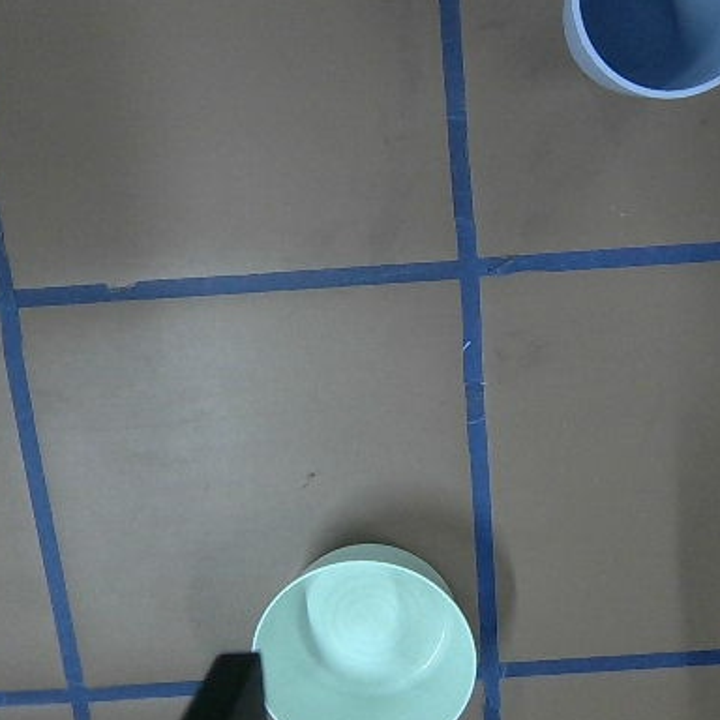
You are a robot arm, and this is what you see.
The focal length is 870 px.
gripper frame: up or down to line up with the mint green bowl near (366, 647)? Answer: down
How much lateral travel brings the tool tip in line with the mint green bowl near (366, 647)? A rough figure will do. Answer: left by 0.07 m
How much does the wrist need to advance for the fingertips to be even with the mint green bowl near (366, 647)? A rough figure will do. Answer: 0.33 m
